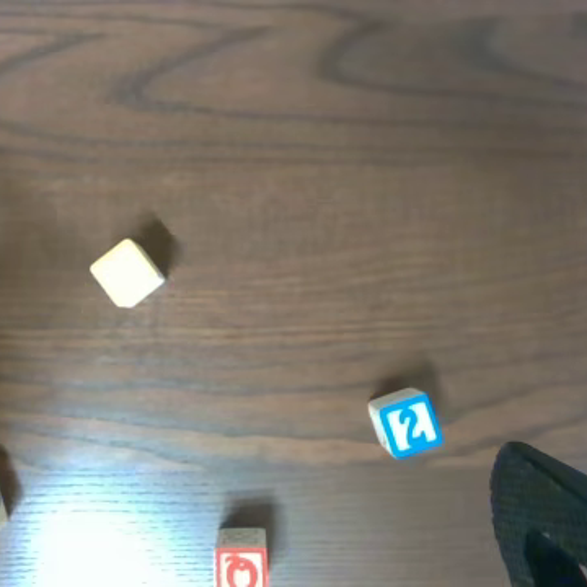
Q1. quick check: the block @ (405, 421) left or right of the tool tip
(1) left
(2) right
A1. (2) right

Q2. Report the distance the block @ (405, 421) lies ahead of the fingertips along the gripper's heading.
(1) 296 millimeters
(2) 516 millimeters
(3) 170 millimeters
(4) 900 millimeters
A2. (3) 170 millimeters

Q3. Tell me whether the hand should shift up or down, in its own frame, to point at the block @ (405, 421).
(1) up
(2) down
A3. (2) down

